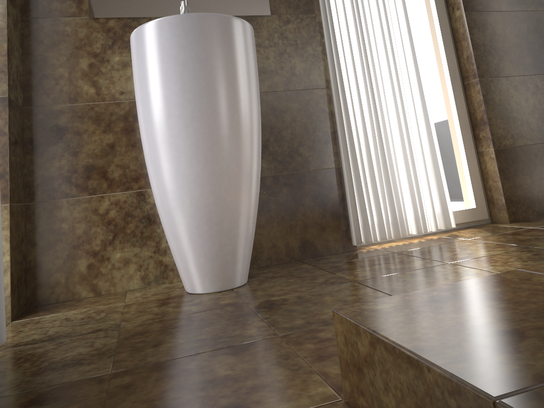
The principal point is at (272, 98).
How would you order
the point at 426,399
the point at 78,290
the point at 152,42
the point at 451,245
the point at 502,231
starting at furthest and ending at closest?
the point at 502,231 → the point at 451,245 → the point at 78,290 → the point at 152,42 → the point at 426,399

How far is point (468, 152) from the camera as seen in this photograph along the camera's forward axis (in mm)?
2322

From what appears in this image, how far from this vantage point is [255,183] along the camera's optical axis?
5.13 feet

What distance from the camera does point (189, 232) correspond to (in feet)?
4.78

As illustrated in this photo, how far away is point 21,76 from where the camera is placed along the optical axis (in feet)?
5.71

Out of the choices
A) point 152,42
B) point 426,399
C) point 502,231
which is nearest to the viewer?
point 426,399

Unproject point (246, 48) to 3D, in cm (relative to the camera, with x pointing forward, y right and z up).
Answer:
(161, -9, 18)

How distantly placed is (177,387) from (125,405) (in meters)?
0.09

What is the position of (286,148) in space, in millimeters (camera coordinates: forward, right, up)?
(1967, 60, -215)

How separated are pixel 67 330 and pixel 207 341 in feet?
1.60

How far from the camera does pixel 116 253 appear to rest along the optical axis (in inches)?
67.2

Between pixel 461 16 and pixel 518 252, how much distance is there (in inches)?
51.6

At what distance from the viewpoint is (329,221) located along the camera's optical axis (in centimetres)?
195

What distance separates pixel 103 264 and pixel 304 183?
0.84 metres

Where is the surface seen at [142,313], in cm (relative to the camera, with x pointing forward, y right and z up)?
(131, -37, -61)

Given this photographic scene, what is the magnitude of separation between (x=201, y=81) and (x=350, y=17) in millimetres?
947

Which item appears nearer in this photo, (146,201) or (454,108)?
(146,201)

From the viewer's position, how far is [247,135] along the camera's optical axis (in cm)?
154

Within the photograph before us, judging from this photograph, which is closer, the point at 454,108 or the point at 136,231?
the point at 136,231

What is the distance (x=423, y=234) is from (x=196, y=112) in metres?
1.34

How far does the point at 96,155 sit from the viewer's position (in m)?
1.76

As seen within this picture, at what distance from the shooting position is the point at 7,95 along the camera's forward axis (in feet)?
5.06

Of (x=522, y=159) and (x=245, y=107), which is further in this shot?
(x=522, y=159)
